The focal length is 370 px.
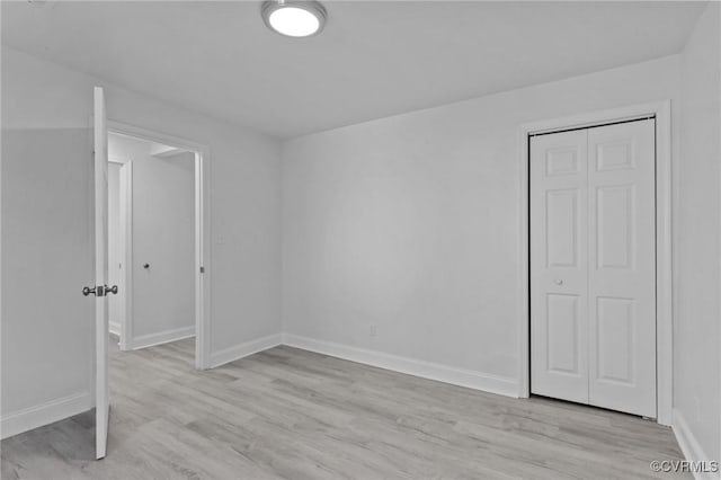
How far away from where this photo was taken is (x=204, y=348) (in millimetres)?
3631

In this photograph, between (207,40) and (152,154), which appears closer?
(207,40)

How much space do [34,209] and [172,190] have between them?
2370 mm

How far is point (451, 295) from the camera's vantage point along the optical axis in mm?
3348

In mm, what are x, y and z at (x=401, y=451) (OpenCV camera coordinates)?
(251, 1288, 2244)

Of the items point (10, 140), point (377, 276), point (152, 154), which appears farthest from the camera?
point (152, 154)

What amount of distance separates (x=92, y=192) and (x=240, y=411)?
6.53 feet

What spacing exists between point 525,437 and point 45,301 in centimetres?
337

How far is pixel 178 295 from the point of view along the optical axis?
16.0 feet

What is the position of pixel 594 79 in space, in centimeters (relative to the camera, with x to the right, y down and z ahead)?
(174, -119, 273)

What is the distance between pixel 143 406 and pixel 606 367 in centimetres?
350

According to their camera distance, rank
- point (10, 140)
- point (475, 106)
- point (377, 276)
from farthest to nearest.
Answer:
point (377, 276)
point (475, 106)
point (10, 140)

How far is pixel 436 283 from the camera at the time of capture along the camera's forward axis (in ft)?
11.3

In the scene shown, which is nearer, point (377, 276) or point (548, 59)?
point (548, 59)

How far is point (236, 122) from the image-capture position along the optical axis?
12.7ft

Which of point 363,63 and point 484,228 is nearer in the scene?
point 363,63

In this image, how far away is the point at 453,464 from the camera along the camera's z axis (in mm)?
2107

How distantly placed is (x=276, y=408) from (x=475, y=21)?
2.92 meters

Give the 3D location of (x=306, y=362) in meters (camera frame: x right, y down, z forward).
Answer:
(-0.56, 1.28, 3.87)

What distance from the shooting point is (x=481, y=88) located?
9.86 ft

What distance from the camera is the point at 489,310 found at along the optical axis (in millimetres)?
3154

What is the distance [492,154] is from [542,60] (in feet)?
2.62

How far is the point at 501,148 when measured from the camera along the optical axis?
309 cm
